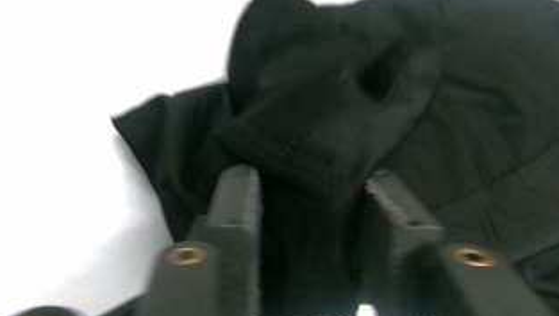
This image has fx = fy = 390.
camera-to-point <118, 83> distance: 6.5 inches.
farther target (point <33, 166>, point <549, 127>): Point <549, 127>.
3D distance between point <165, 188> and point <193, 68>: 2.9 inches.
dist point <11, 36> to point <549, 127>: 8.9 inches.
